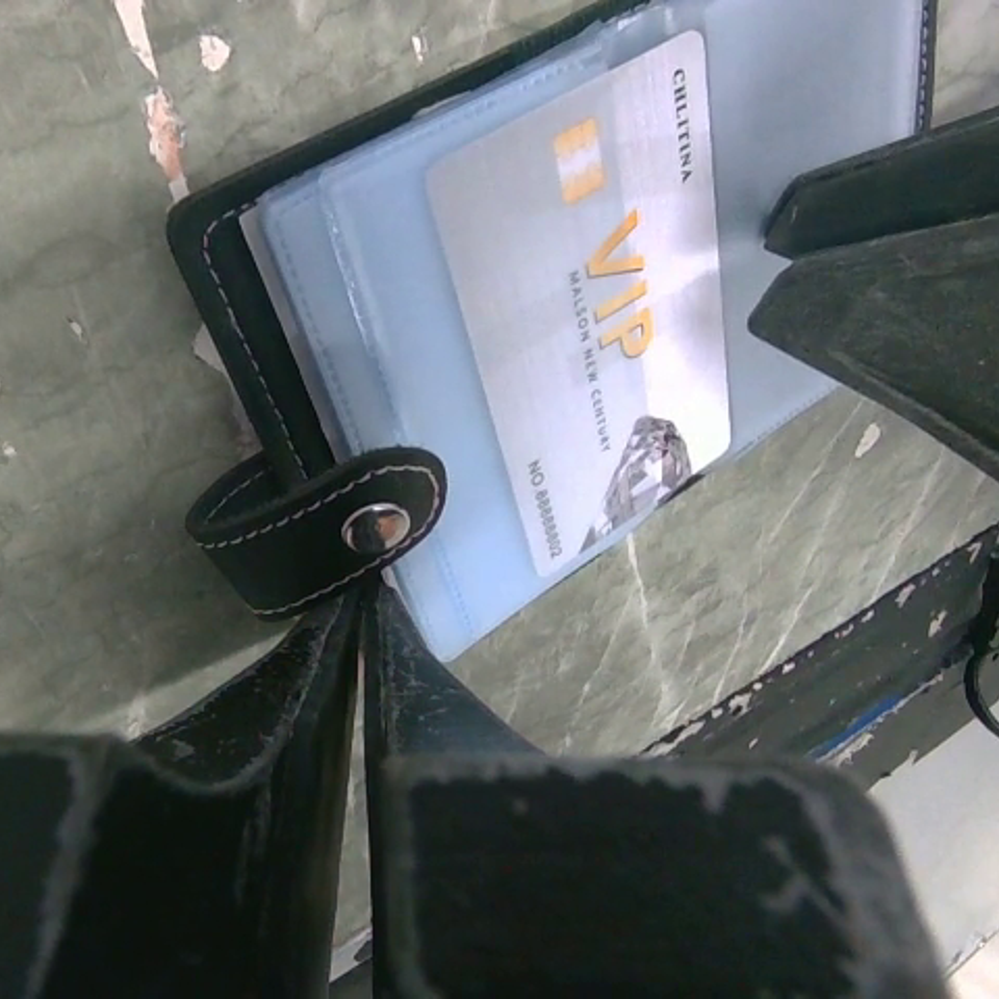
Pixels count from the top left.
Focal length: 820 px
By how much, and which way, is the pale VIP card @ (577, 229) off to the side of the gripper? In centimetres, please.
Right: 2.9cm
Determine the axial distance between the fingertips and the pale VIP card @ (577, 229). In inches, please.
1.6in
